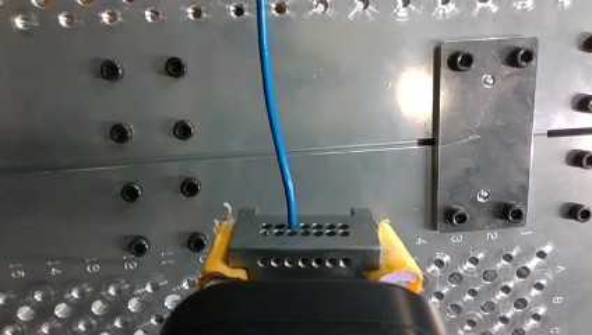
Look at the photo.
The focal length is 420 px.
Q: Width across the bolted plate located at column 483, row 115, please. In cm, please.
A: 5.0 centimeters
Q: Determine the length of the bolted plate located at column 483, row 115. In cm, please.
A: 9.8 centimeters
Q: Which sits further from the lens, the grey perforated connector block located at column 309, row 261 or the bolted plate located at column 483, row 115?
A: the bolted plate
